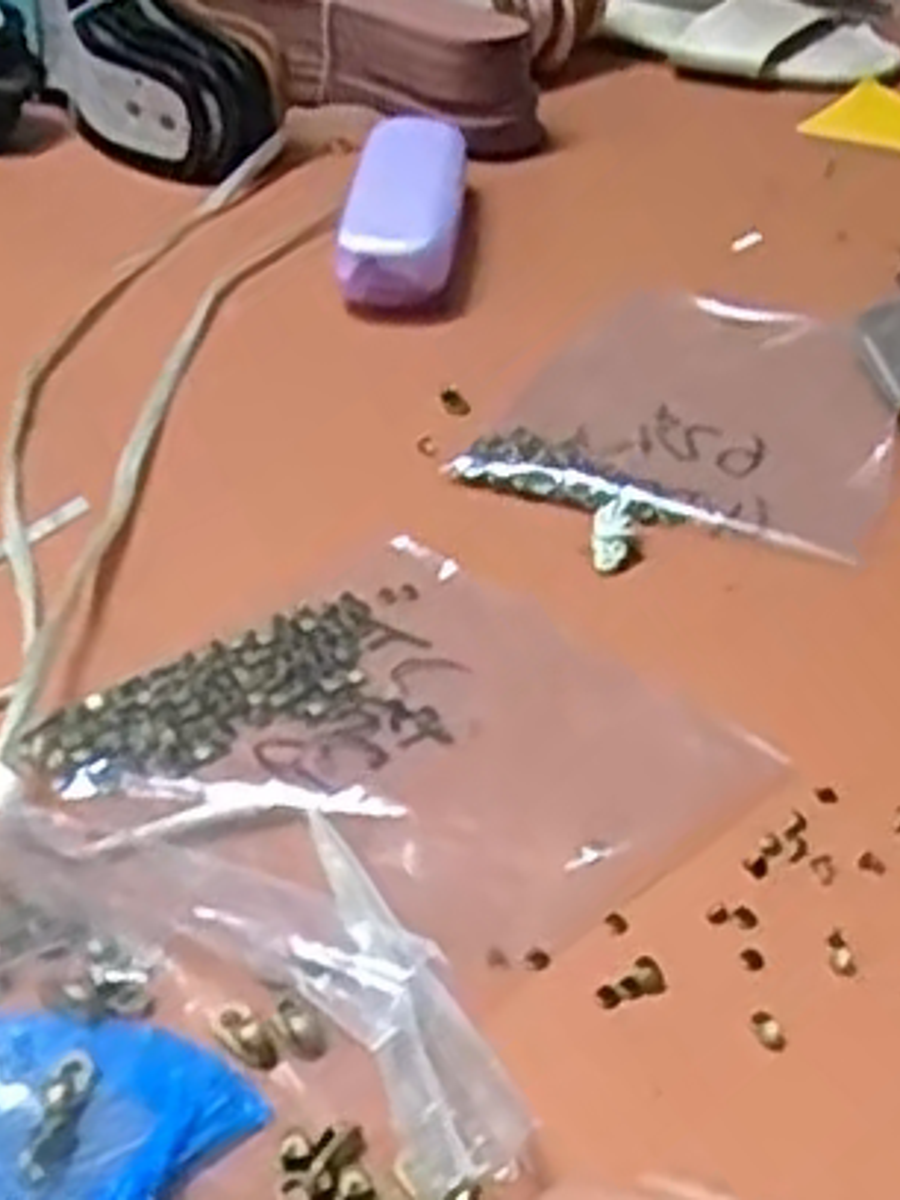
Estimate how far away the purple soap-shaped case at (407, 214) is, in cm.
69.0
